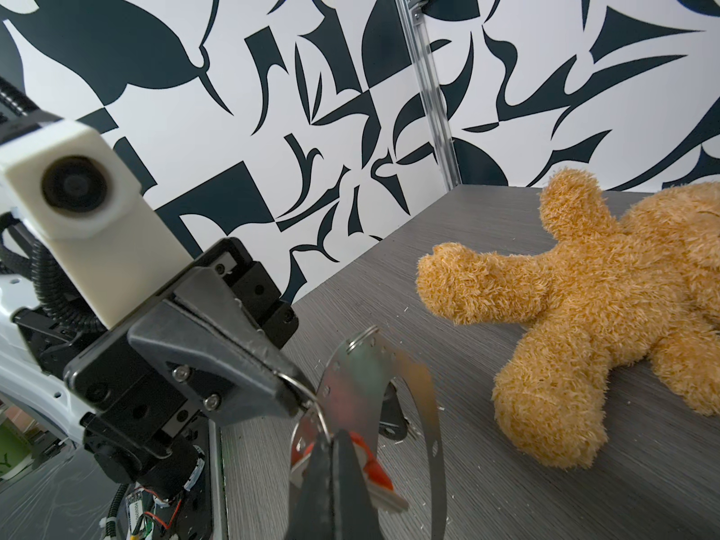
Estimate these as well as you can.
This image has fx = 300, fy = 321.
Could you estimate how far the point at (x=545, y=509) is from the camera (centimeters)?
24.2cm

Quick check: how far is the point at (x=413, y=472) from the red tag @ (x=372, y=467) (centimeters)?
23.8cm

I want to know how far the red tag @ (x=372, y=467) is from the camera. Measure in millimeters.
98mm

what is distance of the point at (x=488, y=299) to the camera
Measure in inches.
11.1in

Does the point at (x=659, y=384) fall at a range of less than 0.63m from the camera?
Yep

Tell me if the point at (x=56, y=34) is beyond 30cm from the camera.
Yep

